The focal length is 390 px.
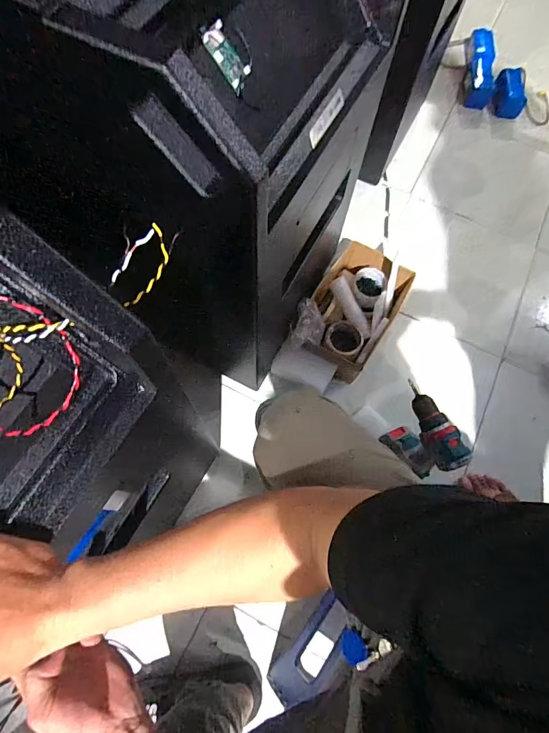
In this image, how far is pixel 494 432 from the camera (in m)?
0.988

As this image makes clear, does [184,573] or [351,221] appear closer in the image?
[184,573]

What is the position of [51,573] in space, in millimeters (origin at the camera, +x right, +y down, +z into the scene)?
(-174, 162, 307)

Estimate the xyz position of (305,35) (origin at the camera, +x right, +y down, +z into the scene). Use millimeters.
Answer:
(46, -495, 589)

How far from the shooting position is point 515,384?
3.274 feet

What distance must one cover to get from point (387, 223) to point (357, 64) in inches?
25.58

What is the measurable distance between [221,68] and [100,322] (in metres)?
0.493

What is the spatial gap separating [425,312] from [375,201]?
39.3 cm

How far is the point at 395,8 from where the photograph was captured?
557mm

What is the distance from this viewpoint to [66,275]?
26.9cm

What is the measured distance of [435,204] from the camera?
1206mm

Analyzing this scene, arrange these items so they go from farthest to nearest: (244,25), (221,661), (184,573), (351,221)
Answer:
(351,221), (221,661), (244,25), (184,573)

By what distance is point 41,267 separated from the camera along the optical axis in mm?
260

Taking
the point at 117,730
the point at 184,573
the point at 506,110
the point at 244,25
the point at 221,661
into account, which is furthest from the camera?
the point at 506,110

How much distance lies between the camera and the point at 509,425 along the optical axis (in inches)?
38.74

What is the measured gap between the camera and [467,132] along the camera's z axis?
51.29 inches

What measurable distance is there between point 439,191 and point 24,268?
130.6cm

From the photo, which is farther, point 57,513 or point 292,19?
point 292,19

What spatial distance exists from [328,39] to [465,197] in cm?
82.1

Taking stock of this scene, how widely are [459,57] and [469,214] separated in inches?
27.09

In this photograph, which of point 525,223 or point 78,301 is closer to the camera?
point 78,301

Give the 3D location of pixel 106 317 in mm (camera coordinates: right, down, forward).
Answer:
(-124, -36, 290)

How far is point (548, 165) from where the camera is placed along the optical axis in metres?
1.265
